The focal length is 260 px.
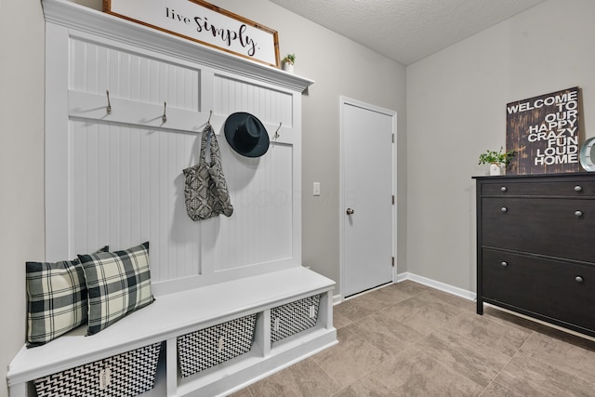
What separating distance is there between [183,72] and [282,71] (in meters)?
0.73

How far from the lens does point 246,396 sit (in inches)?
56.1

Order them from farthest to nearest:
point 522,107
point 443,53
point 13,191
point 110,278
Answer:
point 443,53 > point 522,107 > point 110,278 > point 13,191

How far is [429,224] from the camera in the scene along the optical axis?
3068mm

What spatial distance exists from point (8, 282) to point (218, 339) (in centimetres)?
96

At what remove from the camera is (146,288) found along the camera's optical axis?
1.50m

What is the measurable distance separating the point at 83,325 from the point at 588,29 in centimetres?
387

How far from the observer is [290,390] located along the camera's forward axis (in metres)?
1.47

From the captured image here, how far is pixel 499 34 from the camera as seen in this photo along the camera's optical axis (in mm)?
2432

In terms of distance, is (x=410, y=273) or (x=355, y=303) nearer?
(x=355, y=303)

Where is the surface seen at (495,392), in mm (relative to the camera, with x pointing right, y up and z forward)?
(1106, -1083, 1441)

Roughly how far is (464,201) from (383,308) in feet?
4.60

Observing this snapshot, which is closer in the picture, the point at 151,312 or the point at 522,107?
the point at 151,312

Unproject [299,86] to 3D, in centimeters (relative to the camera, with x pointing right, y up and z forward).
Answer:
(2, 96, 223)

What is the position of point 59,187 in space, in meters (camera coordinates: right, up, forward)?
(-1.26, 0.06, 1.38)

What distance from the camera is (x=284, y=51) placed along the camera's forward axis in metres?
2.24

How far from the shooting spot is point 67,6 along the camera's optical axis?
52.3 inches

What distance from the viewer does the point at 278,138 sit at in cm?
213

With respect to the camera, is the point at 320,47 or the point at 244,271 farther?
the point at 320,47

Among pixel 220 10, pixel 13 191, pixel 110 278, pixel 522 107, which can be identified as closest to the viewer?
pixel 13 191

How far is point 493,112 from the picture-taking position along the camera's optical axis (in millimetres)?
2498

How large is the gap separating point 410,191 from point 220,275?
2492mm

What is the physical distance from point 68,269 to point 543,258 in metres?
3.04
